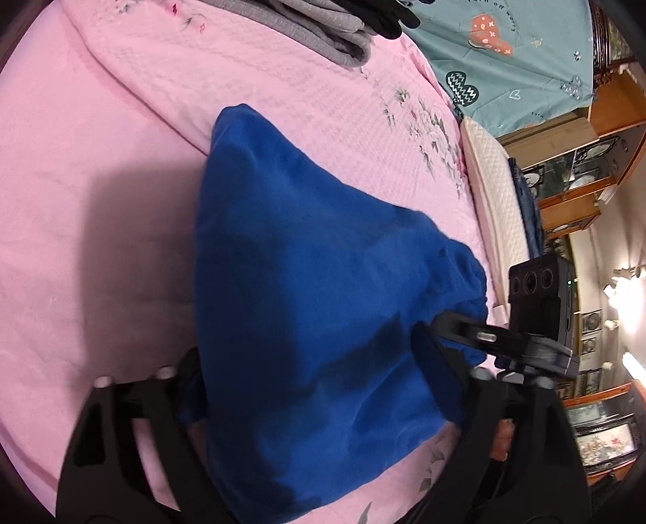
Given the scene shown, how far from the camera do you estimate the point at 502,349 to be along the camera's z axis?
116 mm

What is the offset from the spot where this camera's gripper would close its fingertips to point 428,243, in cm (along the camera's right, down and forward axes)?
(6.4, -4.2, 0.9)

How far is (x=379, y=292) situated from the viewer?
0.106 metres

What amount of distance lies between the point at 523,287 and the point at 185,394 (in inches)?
10.78

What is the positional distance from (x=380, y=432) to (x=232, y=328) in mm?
96

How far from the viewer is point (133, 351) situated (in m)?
0.078

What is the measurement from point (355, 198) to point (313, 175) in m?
0.027

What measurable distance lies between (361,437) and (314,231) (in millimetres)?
102

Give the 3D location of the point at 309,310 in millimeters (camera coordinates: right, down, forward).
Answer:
(-5, 19, 85)

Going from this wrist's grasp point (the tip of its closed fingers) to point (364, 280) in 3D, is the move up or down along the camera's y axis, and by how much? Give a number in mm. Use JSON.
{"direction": "up", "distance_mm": 25}

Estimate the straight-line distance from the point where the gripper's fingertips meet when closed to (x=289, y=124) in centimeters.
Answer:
14.3

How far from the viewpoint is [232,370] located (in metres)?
0.073

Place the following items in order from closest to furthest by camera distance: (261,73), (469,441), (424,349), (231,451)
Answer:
(469,441) → (231,451) → (424,349) → (261,73)

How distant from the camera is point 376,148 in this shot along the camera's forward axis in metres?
0.245

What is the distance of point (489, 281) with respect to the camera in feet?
1.752

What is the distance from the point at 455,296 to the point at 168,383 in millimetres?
156

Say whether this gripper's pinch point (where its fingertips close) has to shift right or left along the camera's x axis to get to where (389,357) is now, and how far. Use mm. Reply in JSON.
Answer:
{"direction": "right", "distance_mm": 32}

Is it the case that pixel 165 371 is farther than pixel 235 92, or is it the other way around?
pixel 235 92

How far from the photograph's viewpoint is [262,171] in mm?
98

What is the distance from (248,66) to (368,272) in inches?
7.24

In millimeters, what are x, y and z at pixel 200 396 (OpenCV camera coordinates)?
(-45, 51, 72)

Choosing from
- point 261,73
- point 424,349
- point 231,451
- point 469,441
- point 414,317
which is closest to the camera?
point 469,441

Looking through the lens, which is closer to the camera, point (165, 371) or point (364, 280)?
point (165, 371)

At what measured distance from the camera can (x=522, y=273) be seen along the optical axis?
190 mm

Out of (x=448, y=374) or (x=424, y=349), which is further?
(x=424, y=349)

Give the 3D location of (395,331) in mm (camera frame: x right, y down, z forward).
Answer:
(35, 36, 111)

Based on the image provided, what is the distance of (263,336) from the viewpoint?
77 millimetres
